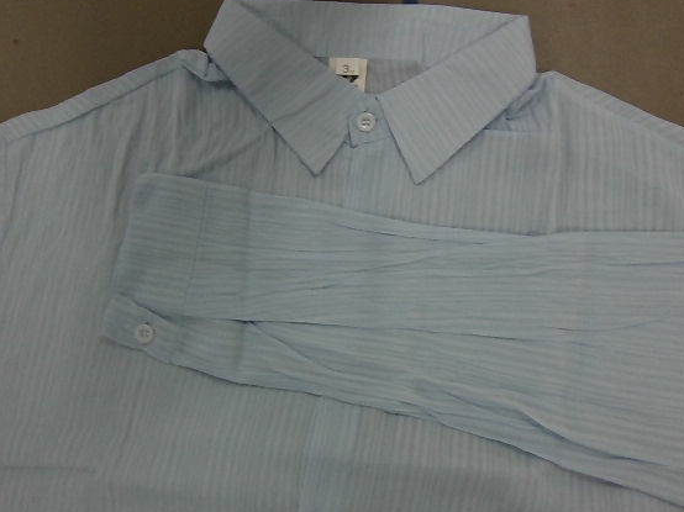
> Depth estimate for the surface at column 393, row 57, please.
37.8 cm.
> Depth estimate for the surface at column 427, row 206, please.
36.4 cm.
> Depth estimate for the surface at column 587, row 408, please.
33.5 cm.
